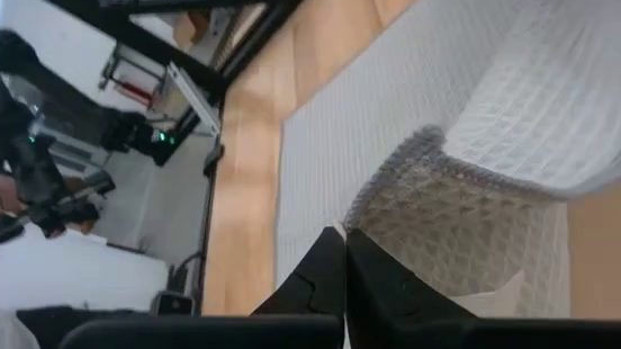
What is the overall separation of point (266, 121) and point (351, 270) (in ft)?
1.44

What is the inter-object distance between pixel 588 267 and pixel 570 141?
0.06 meters

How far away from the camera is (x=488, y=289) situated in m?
0.17

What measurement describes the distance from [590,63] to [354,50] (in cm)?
24.0

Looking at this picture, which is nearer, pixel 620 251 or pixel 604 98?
pixel 620 251

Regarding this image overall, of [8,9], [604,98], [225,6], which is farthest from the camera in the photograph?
[8,9]

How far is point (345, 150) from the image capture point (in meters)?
0.34

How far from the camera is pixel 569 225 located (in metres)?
0.17

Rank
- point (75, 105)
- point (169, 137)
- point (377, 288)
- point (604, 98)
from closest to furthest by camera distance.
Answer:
point (377, 288) → point (604, 98) → point (75, 105) → point (169, 137)

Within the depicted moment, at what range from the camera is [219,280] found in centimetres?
43.4

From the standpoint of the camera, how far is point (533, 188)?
0.17 metres

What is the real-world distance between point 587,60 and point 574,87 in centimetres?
1.8

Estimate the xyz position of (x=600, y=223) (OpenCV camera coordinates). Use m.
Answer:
(0.135, 0.023, 0.167)

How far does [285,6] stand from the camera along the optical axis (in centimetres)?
58.1

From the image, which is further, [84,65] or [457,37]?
[84,65]

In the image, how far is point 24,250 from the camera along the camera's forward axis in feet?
7.55

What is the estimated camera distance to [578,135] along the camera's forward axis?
178 mm

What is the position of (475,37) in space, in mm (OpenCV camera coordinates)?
(123, -102, 271)

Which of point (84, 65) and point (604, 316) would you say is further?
point (84, 65)

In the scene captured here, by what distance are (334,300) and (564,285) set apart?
154 millimetres

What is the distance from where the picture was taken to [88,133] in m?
0.73

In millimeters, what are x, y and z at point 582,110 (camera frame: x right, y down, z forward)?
(139, -32, 184)

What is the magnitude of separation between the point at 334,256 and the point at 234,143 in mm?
502
